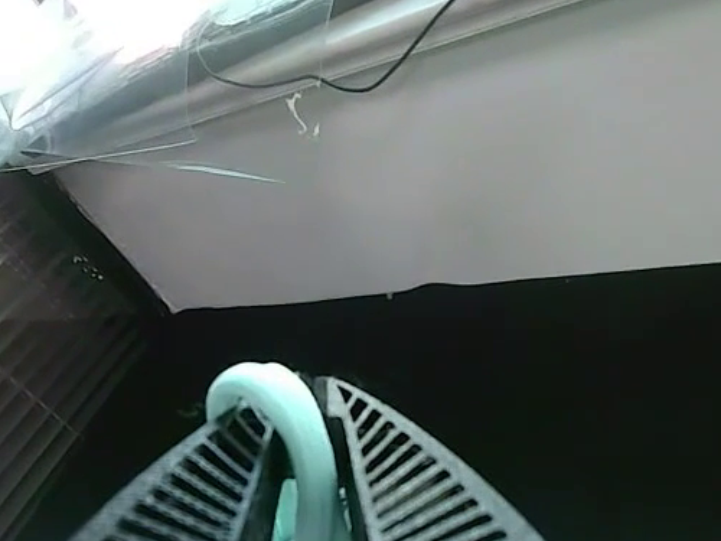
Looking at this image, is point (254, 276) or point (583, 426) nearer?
point (583, 426)

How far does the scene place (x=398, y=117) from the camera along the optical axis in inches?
18.78

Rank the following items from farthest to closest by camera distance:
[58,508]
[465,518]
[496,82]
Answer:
[58,508], [496,82], [465,518]

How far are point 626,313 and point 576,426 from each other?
0.347 ft

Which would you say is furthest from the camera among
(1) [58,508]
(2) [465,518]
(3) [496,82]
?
(1) [58,508]

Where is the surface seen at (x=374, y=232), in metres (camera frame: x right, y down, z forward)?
(0.012, -0.034, 0.587)

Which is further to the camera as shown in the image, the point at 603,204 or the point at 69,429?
the point at 69,429

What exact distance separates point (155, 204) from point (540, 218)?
1.248ft

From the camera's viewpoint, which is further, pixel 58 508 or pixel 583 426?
pixel 58 508

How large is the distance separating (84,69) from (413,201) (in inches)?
11.97

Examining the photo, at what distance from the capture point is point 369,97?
47.0 cm

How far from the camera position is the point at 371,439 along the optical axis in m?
0.110

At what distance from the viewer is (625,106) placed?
16.42 inches

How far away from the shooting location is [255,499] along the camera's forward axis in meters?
0.100

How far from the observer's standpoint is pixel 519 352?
0.556 m

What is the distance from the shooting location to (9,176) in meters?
0.659

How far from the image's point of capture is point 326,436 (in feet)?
0.378

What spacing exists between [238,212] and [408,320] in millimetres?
196

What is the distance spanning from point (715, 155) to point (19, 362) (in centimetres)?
64.7

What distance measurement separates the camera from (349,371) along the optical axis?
0.646 metres

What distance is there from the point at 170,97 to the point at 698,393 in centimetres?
43.6

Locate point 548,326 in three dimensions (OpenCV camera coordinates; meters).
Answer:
(0.159, 0.048, 0.559)

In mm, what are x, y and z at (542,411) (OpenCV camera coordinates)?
(142, 110, 511)
